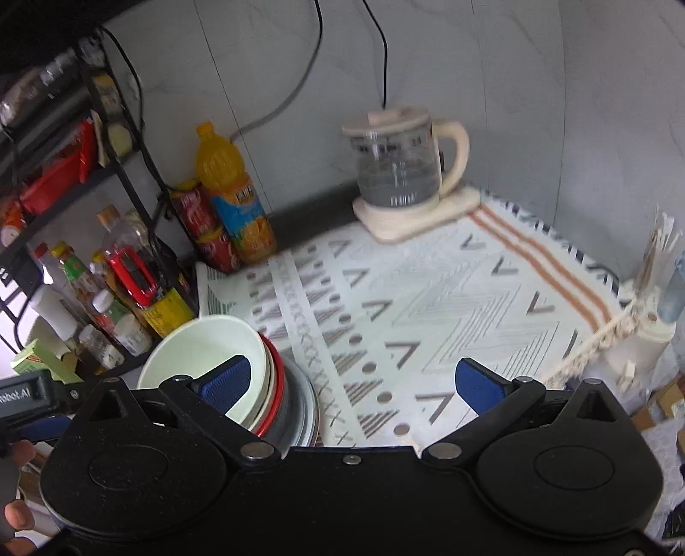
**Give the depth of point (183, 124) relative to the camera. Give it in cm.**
~45.9 cm

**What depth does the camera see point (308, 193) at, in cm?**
~64.2 cm

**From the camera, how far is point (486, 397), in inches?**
~4.0 in

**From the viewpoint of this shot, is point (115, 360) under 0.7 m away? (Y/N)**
Y

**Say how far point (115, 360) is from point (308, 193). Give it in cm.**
~50.9 cm

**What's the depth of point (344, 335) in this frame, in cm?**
~42.1 cm

